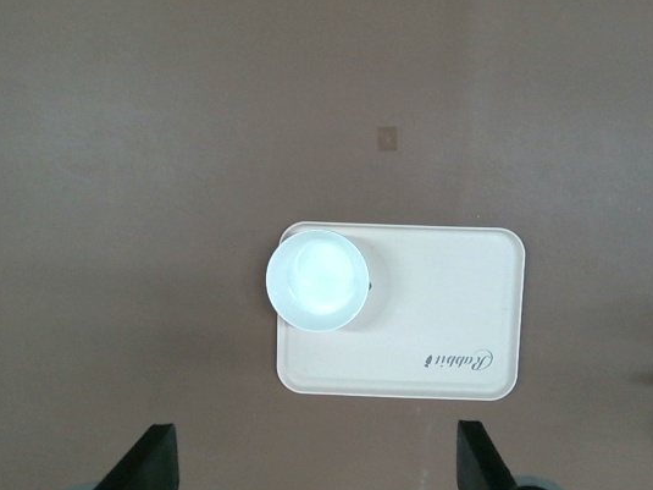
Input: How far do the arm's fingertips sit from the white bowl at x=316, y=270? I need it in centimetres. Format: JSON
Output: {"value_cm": 42.4}
